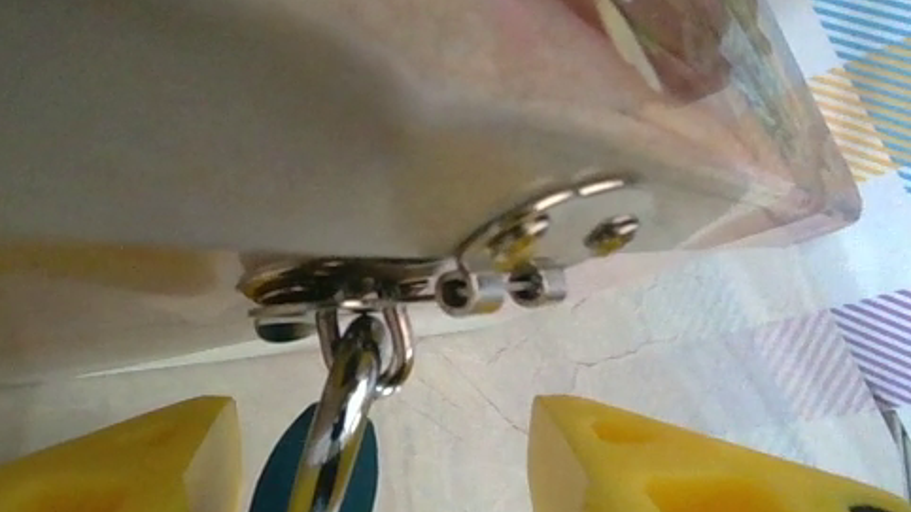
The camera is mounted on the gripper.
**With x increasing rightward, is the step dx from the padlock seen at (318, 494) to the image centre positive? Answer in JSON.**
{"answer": "yes"}

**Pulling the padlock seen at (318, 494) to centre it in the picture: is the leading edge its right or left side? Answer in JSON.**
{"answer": "right"}

